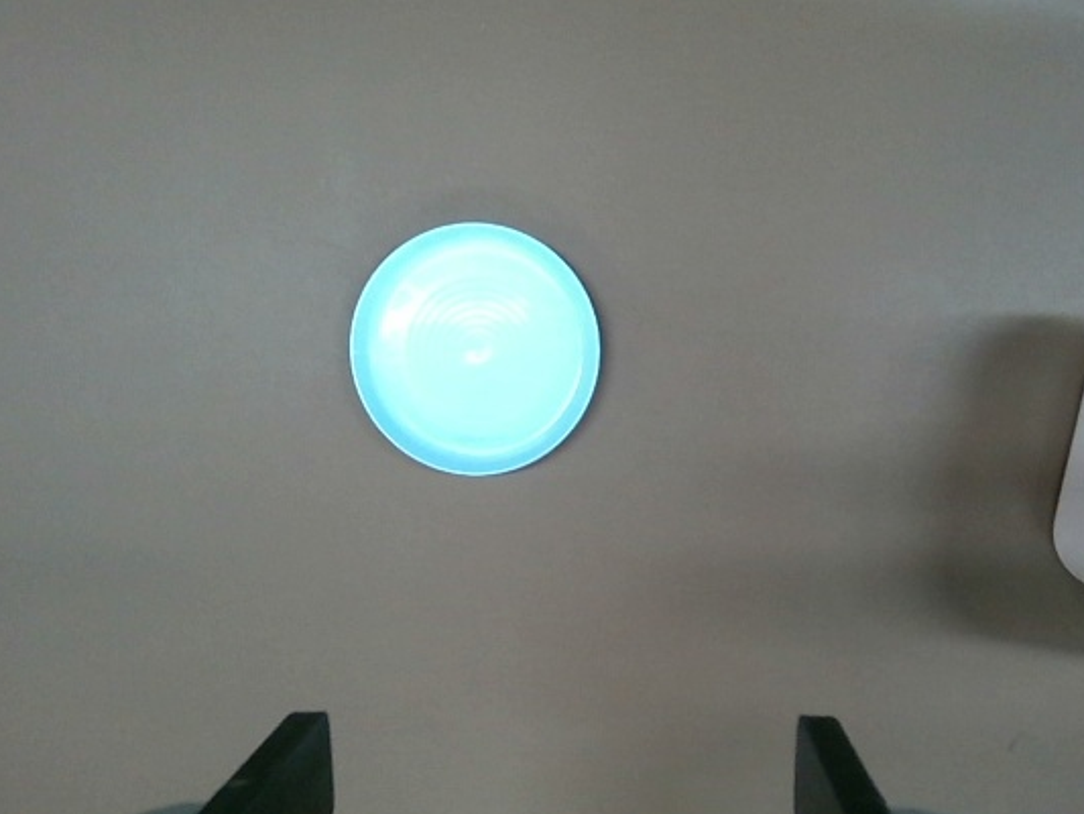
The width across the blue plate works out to 18 cm.
